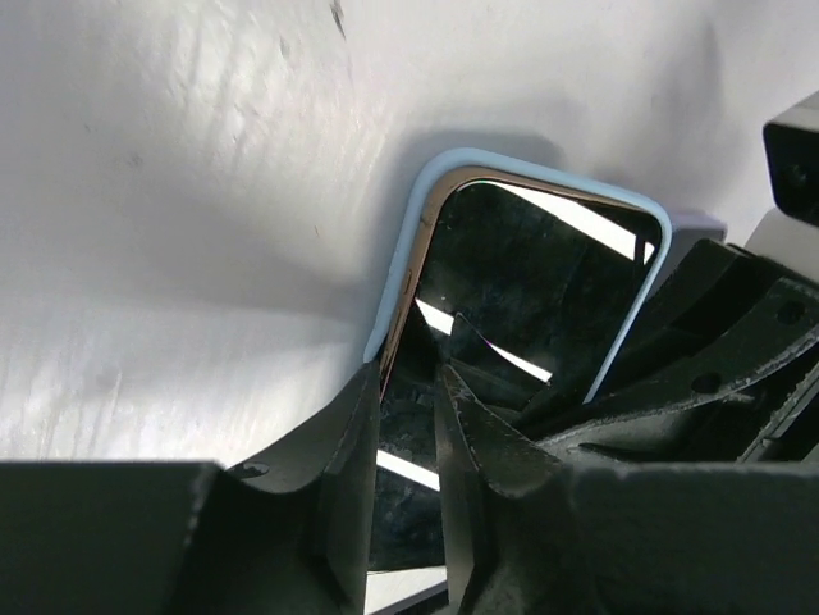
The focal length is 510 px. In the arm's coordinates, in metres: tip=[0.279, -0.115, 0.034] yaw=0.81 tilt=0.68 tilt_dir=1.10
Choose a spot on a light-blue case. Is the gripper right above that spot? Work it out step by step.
Light-blue case: pixel (397, 256)
Going straight down, the gripper lands at: (378, 358)
Gap right in the image ≈ 0.013 m
Gap up in the image ≈ 0.027 m
Image right, in the arm's axes = (cos(yaw), sin(yaw)) = (cos(0.81), sin(0.81)) = (0.689, 0.724)
Image up, in the arm's axes = (-sin(yaw), cos(yaw)) = (-0.724, 0.689)
Move = gap right × image right + gap up × image up = 0.013 × (0.689, 0.724) + 0.027 × (-0.724, 0.689) = (-0.011, 0.028) m
Goal = tip + move = (0.279, -0.115) + (-0.011, 0.028) = (0.268, -0.087) m
Length of the move = √((-0.011)² + 0.028²) = 0.030 m
Lined up (within 0.02 m)? 0.030 ≥ 0.02, so no
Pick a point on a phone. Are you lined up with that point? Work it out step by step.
Phone: pixel (512, 295)
Going straight down, the gripper lands at: (378, 358)
Gap right in the image ≈ 0.041 m
Gap up in the image ≈ 0.013 m
Image right, in the arm's axes = (cos(yaw), sin(yaw)) = (cos(0.81), sin(0.81)) = (0.689, 0.724)
Image up, in the arm's axes = (-sin(yaw), cos(yaw)) = (-0.724, 0.689)
Move = gap right × image right + gap up × image up = 0.041 × (0.689, 0.724) + 0.013 × (-0.724, 0.689) = (0.019, 0.039) m
Goal = tip + move = (0.279, -0.115) + (0.019, 0.039) = (0.298, -0.076) m
Length of the move = √(0.019² + 0.039²) = 0.043 m
Lined up (within 0.02 m)? 0.043 ≥ 0.02, so no
